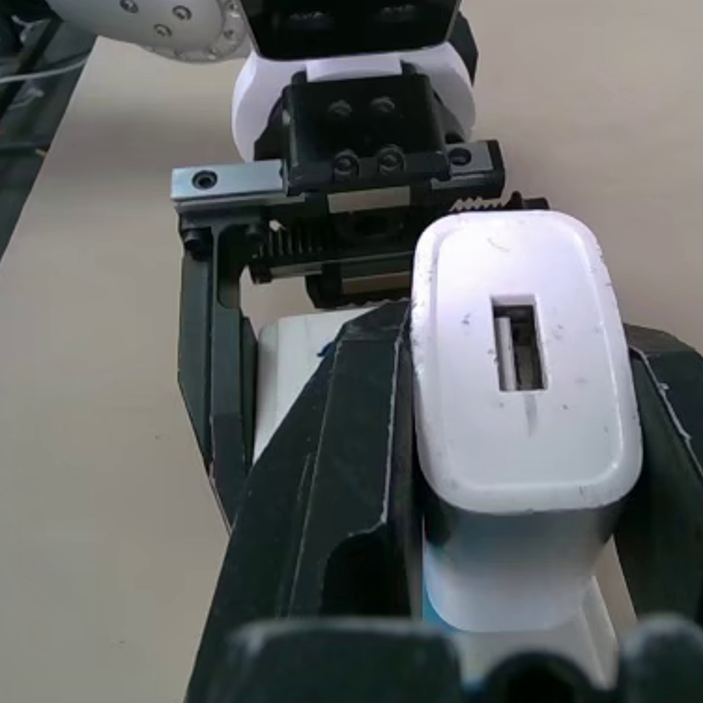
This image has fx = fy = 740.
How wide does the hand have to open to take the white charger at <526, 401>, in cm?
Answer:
2.2 cm
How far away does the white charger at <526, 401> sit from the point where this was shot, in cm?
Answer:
7.3 cm
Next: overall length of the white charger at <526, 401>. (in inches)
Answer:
2.1 in
